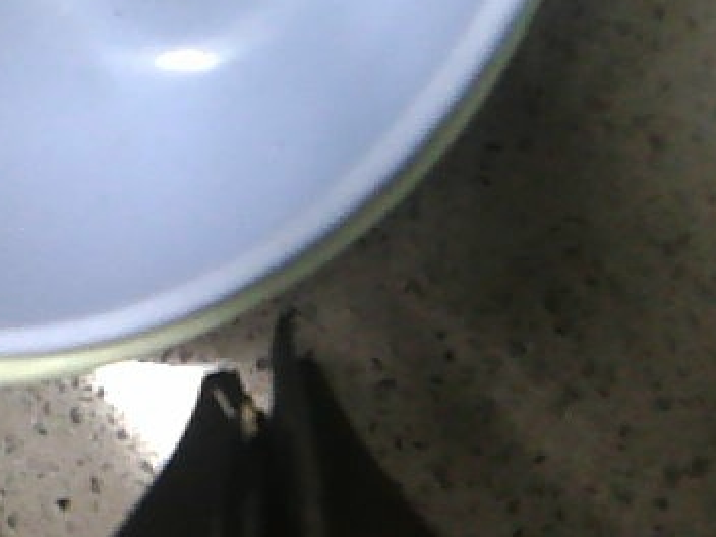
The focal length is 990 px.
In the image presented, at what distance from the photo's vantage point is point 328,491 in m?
0.088

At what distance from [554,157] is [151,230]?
0.221ft

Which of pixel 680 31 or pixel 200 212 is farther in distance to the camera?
pixel 680 31

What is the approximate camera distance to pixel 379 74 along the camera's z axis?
0.112 meters

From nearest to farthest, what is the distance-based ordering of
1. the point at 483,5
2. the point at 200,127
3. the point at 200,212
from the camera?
1. the point at 483,5
2. the point at 200,212
3. the point at 200,127

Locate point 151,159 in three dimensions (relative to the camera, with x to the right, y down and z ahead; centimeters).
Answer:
(-2.6, -1.4, 12.6)

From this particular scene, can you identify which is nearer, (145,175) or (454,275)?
(145,175)

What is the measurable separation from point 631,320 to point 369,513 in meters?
0.075

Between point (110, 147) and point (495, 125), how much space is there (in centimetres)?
5.8

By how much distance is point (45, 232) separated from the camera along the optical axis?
0.371 ft

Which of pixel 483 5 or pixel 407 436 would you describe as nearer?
pixel 483 5

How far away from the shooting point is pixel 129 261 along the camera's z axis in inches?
4.09

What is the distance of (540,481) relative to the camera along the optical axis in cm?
14.7

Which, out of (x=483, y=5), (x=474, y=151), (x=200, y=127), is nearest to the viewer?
(x=483, y=5)

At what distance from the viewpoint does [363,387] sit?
0.150 meters

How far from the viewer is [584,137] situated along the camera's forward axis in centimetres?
15.1

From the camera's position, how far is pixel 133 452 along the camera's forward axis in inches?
5.94

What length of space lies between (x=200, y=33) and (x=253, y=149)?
0.034 m

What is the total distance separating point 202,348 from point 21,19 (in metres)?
0.056

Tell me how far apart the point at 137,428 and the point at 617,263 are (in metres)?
0.075

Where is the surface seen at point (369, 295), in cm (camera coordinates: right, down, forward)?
(0.2, 0.4, 15.1)

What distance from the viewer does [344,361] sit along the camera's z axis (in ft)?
0.493

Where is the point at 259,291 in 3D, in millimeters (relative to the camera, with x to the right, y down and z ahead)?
(-9, 2, 94)
